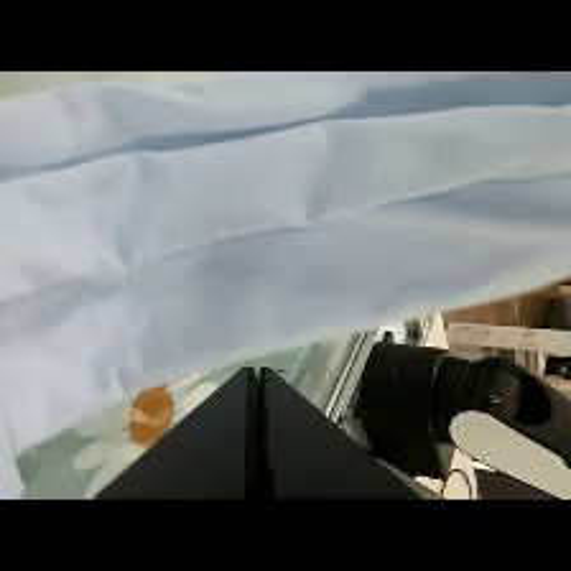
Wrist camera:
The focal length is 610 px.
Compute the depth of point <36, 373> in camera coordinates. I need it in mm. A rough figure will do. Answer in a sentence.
The camera is 289 millimeters from point <36, 373>.

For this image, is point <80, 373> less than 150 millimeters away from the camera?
no

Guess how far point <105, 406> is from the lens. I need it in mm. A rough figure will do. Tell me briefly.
329 millimeters.

